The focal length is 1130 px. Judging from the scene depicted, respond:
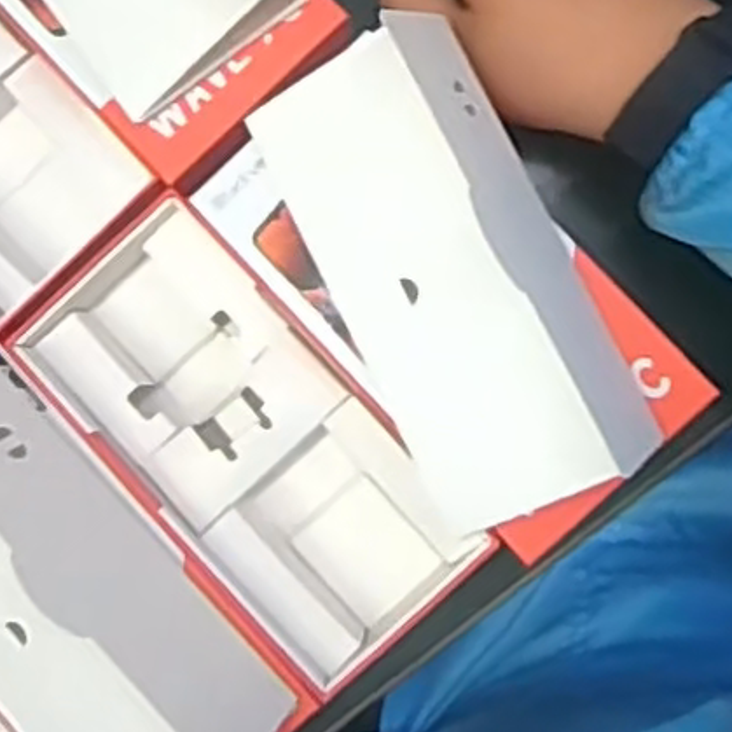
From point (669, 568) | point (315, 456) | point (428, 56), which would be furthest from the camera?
point (669, 568)

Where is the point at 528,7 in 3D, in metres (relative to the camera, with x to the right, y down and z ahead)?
(0.058, -0.129, 0.408)

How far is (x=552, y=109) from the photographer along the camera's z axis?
409mm

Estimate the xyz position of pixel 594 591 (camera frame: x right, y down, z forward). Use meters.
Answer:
(0.100, 0.099, 0.510)

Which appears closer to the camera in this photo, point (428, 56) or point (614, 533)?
point (428, 56)

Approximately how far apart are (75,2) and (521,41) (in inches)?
6.39

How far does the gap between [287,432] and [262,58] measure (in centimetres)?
13.8

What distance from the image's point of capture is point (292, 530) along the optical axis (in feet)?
1.473

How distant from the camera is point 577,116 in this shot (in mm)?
410

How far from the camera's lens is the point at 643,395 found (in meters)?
0.400

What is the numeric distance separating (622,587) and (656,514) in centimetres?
5.2

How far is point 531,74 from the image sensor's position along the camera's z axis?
1.340ft

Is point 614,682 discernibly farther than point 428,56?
Yes

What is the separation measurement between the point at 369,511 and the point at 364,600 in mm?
35

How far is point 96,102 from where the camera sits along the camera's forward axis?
40.8 centimetres

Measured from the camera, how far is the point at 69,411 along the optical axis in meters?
0.409

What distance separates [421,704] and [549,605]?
0.072m

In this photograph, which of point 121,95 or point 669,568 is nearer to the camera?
point 121,95

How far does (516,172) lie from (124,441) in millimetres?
175

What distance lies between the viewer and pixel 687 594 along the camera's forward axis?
0.499 m

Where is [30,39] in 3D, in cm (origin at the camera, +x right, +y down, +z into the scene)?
(-12.7, -12.3, 41.4)

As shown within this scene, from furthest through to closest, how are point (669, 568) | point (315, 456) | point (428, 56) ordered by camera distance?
1. point (669, 568)
2. point (315, 456)
3. point (428, 56)

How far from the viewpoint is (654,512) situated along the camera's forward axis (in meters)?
0.545
